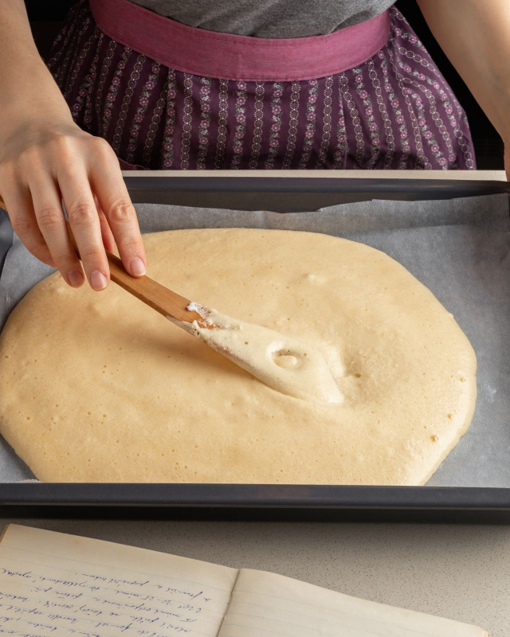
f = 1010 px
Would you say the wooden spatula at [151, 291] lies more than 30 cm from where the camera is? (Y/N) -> Y.
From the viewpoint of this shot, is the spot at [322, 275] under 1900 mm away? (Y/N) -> Y.
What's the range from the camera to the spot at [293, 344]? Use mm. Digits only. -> 712
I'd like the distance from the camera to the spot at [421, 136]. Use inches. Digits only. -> 36.2
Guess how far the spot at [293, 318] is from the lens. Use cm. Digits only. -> 74.3
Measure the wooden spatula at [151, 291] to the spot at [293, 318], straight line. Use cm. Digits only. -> 11.3
